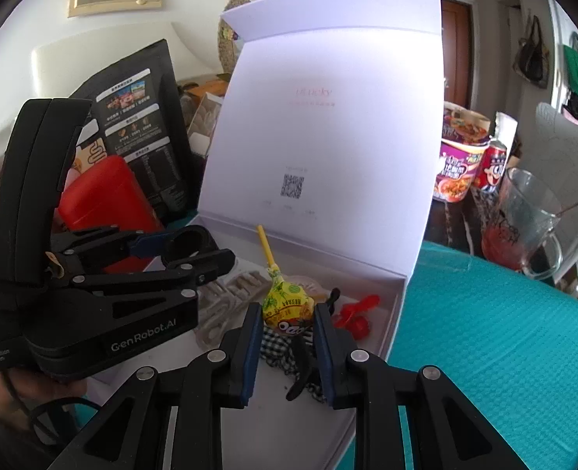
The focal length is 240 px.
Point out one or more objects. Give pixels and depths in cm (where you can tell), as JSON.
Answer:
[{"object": "open white gift box", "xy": [395, 316], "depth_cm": 14.7}, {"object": "red can", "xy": [492, 167]}, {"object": "yellow-wrapped lollipop", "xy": [287, 306], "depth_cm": 10.4}, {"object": "glass mug", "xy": [527, 226]}, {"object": "instant noodle cup", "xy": [459, 156], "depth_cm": 24.1}, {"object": "black checked hair clip", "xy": [289, 355], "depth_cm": 16.2}]

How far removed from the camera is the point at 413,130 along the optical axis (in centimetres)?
14.9

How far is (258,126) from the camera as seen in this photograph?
210 mm

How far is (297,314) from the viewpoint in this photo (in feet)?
0.340

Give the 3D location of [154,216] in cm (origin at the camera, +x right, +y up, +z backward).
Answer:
(-16.0, 2.4, -25.5)

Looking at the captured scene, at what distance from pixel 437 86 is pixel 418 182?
85 mm

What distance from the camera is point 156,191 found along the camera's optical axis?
29.0 centimetres

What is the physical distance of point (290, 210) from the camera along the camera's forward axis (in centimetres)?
19.8

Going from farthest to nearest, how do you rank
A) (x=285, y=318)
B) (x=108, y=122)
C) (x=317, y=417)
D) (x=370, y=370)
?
(x=108, y=122)
(x=317, y=417)
(x=285, y=318)
(x=370, y=370)

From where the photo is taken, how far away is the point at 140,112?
23.3 centimetres

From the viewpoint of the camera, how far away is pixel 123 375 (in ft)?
0.563

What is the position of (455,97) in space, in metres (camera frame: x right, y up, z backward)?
(2.374, 2.003, -2.395)

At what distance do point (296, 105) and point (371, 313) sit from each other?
0.194 meters

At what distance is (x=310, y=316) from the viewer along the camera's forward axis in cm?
10.6

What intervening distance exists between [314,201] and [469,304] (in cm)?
17.9

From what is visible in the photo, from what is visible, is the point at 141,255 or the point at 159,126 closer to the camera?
the point at 141,255

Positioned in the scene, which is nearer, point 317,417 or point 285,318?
point 285,318

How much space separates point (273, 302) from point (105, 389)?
0.222m
